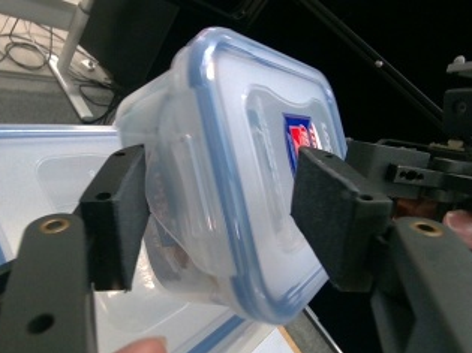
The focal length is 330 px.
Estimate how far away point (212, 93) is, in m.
0.101
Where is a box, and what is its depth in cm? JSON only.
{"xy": [222, 118], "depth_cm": 10.2}
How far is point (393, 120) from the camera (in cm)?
103.2
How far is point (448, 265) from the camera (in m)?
0.062
